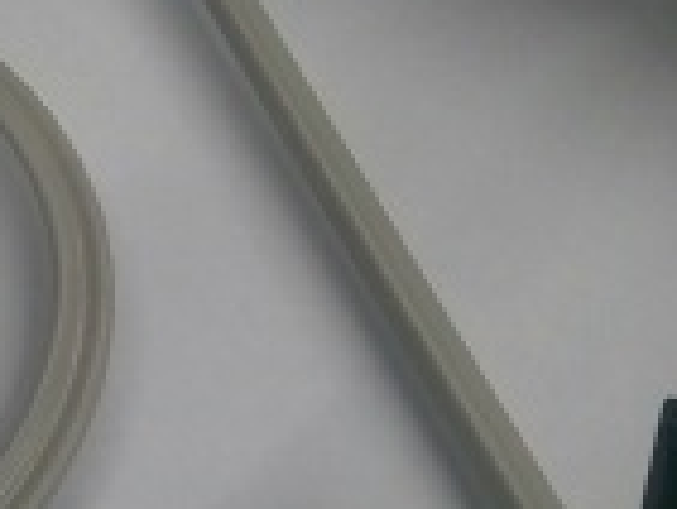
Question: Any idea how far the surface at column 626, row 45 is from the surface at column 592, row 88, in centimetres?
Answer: It comes to 2.4 centimetres.

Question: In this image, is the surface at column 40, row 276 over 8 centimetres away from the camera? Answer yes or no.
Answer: Yes.

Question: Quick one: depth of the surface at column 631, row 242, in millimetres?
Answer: Roughly 245 millimetres from the viewpoint.

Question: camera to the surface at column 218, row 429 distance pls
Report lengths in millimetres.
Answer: The surface at column 218, row 429 sits about 174 millimetres away.

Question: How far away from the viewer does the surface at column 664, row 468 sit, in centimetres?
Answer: Somewhere near 9.6 centimetres.

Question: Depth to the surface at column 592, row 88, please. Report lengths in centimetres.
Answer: It's roughly 27.7 centimetres from the lens.

